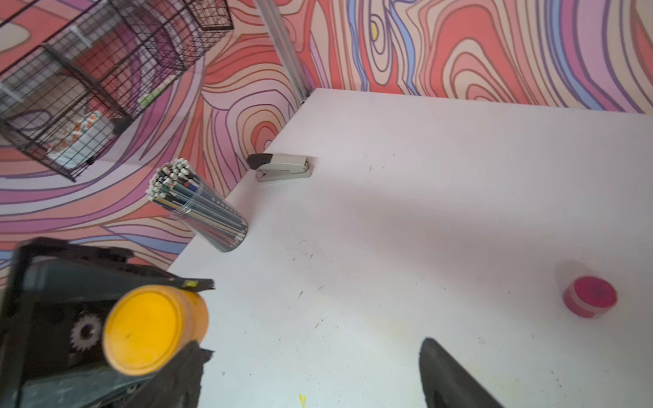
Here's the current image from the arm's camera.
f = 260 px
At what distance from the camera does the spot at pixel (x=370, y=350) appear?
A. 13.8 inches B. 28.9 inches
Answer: A
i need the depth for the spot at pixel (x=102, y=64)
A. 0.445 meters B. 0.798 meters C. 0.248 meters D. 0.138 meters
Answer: A
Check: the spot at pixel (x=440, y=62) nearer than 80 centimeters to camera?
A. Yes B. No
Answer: A
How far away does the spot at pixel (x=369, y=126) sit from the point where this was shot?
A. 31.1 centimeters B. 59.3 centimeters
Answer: B
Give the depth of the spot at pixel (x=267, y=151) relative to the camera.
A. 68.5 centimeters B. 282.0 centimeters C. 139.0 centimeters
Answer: A
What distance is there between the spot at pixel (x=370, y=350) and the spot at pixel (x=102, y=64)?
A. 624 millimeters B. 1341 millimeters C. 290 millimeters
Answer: A
